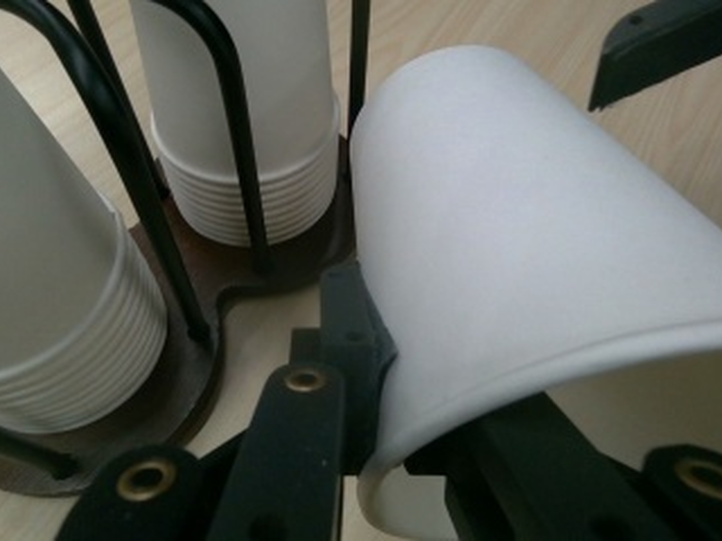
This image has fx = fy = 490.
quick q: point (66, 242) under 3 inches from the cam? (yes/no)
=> no
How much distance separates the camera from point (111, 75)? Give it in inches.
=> 6.6
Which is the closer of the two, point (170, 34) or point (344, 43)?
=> point (170, 34)
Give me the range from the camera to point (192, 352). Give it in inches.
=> 7.3
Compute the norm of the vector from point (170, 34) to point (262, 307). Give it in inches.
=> 4.4
